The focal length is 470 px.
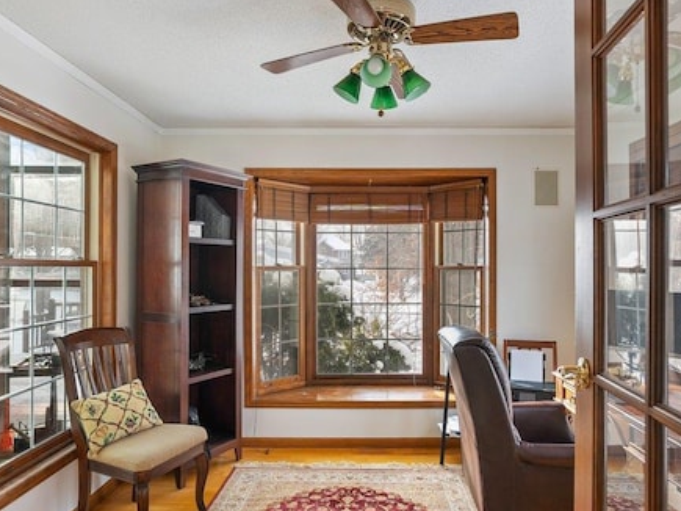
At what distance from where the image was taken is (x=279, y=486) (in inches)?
113

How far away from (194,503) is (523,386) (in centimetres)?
224

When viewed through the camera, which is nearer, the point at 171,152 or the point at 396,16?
the point at 396,16

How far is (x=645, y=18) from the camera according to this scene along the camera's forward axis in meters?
0.75

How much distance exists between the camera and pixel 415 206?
395 cm

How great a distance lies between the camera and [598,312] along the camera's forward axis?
2.96 feet

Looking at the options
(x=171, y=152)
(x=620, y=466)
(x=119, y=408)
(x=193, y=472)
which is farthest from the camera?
(x=171, y=152)

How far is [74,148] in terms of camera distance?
292cm

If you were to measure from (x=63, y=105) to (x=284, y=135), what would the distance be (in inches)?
58.0

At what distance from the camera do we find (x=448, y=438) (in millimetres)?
3407

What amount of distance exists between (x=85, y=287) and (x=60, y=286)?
0.22 meters

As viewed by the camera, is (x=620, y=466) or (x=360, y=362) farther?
(x=360, y=362)

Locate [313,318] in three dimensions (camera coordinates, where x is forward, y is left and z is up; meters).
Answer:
(4.00, 0.22, -0.55)

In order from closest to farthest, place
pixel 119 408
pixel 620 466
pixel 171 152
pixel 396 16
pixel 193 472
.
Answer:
pixel 620 466
pixel 396 16
pixel 119 408
pixel 193 472
pixel 171 152

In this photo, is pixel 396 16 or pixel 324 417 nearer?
pixel 396 16

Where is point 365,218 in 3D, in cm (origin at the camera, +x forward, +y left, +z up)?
(397, -22, 30)

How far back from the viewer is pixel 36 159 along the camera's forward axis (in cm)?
264

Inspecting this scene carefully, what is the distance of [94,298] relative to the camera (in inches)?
117

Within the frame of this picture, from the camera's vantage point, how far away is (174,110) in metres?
3.35

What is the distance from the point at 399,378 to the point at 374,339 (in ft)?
1.30

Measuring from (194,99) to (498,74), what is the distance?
1891 mm

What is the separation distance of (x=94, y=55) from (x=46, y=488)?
2.23 m

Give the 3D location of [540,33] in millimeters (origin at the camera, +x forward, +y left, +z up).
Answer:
(2173, -932, 1020)
